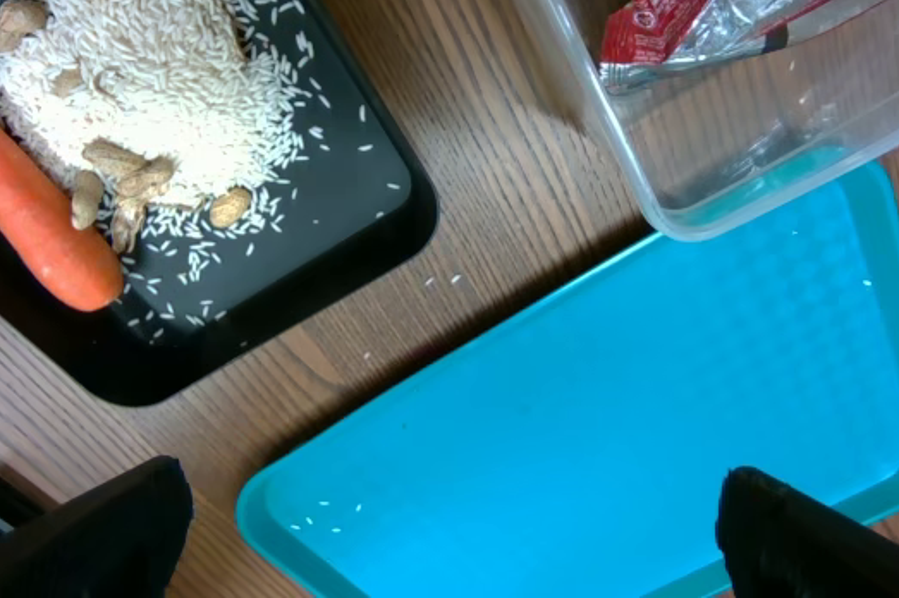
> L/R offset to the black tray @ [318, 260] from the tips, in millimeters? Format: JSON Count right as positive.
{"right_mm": -69}
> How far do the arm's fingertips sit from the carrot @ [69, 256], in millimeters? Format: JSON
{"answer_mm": 225}
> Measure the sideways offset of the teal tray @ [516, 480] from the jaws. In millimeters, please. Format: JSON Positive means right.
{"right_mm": 40}
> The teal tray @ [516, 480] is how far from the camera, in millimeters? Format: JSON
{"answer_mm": 365}
